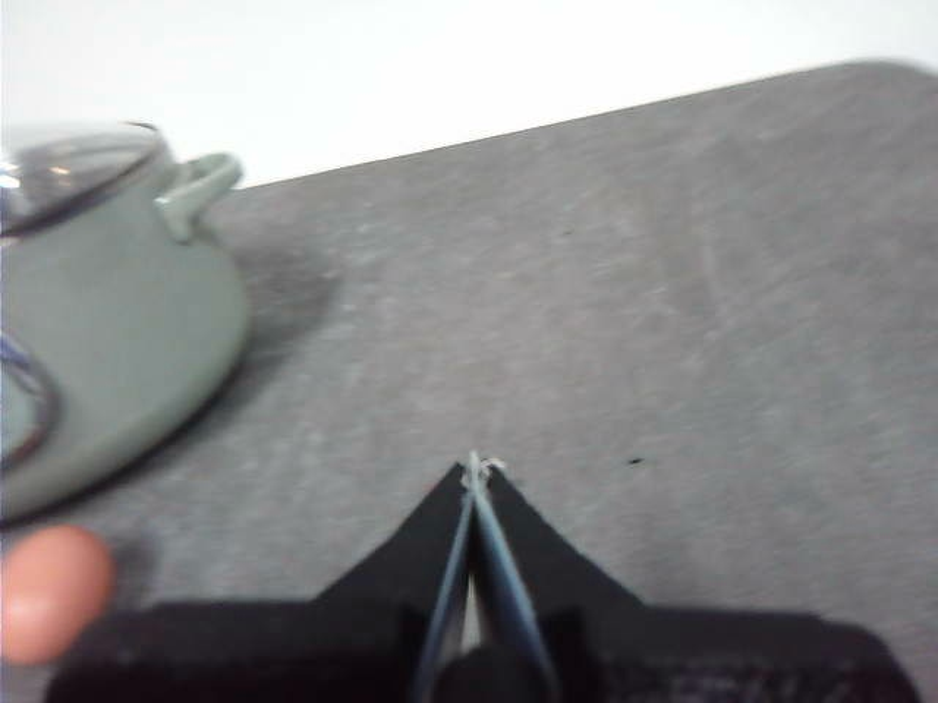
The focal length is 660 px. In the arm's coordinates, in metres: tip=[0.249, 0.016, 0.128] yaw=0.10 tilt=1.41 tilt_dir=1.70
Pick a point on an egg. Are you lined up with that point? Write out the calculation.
Egg: pixel (52, 590)
Where the gripper would land, going straight down: below the image
Gap right in the image ≈ -0.183 m
Gap up in the image ≈ 0.070 m
Image right, in the arm's axes = (cos(yaw), sin(yaw)) = (cos(0.10), sin(0.10)) = (0.995, 0.100)
Image up, in the arm's axes = (-sin(yaw), cos(yaw)) = (-0.100, 0.995)
Move = gap right × image right + gap up × image up = -0.183 × (0.995, 0.100) + 0.070 × (-0.100, 0.995) = (-0.189, 0.051) m
Goal = tip + move = (0.249, 0.016) + (-0.189, 0.051) = (0.060, 0.067) m
Length of the move = √((-0.189)² + 0.051²) = 0.196 m
Lined up (within 0.02 m)? 0.196 ≥ 0.02, so no
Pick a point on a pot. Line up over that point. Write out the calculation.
Pot: pixel (103, 337)
Where the gripper would land, going straight down: below the image
Gap right in the image ≈ -0.183 m
Gap up in the image ≈ 0.167 m
Image right, in the arm's axes = (cos(yaw), sin(yaw)) = (cos(0.10), sin(0.10)) = (0.995, 0.100)
Image up, in the arm's axes = (-sin(yaw), cos(yaw)) = (-0.100, 0.995)
Move = gap right × image right + gap up × image up = -0.183 × (0.995, 0.100) + 0.167 × (-0.100, 0.995) = (-0.199, 0.148) m
Goal = tip + move = (0.249, 0.016) + (-0.199, 0.148) = (0.050, 0.164) m
Length of the move = √((-0.199)² + 0.148²) = 0.248 m
Lined up before the move (within 0.02 m)? 0.248 ≥ 0.02, so no
